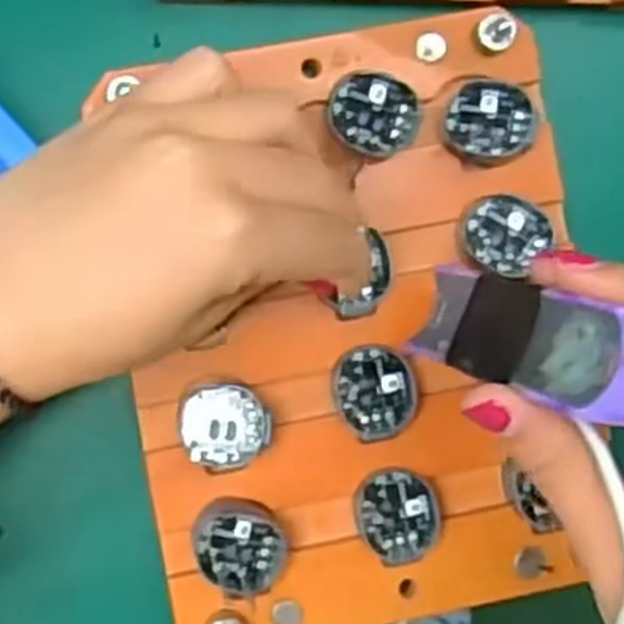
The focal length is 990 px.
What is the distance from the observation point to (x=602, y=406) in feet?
0.750

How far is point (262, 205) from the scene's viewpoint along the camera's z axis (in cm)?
24.4

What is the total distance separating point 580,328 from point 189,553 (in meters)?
0.147

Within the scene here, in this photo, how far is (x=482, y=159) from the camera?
0.324 metres

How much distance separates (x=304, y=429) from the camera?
323 millimetres

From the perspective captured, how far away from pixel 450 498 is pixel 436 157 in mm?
111

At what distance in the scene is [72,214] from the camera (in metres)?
0.230

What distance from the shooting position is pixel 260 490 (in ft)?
1.048

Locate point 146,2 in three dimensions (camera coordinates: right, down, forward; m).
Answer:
(-0.055, -0.102, 0.317)

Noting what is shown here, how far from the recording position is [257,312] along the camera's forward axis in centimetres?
31.8

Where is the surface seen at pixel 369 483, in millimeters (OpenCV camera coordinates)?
(18, 55, 322)

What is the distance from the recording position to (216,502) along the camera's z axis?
316 mm

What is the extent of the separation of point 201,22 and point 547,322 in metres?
0.153

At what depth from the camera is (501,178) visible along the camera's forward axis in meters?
0.327

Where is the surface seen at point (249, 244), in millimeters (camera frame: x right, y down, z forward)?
(-15, -17, 238)
